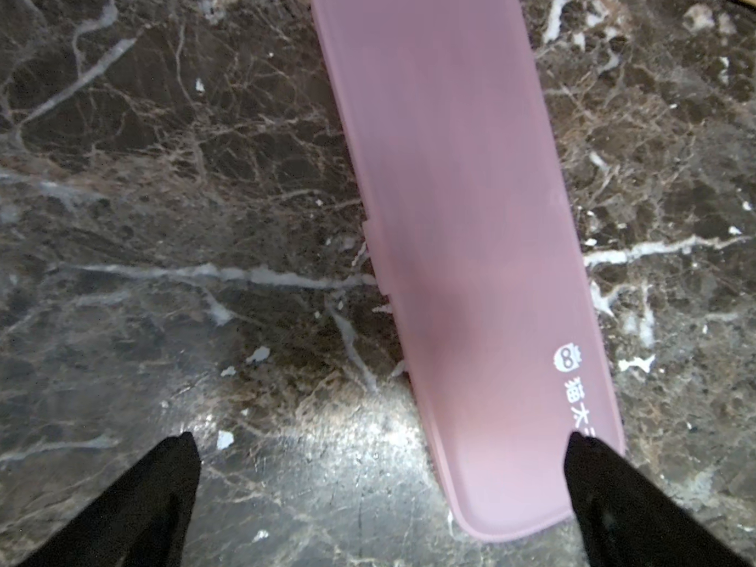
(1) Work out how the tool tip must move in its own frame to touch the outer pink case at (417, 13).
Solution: The move is 1.1 centimeters right, 9.8 centimeters up and 9.4 centimeters forward.
